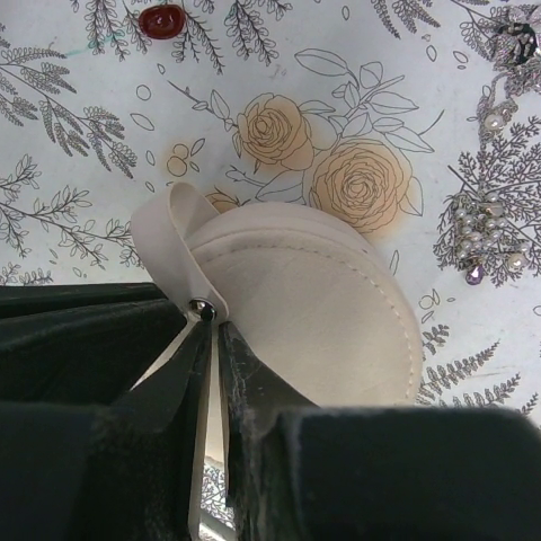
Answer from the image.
* **gripper tip distance to the reddish bead:** 12 centimetres
